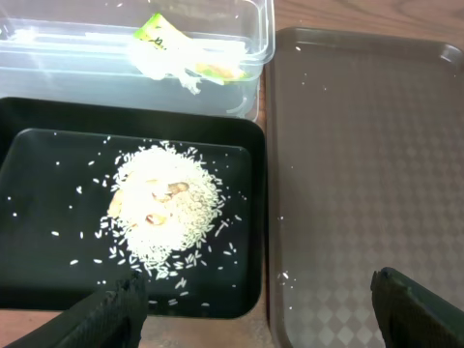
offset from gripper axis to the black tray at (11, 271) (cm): left 21.5, down 12.3
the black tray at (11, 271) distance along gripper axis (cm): 13.4
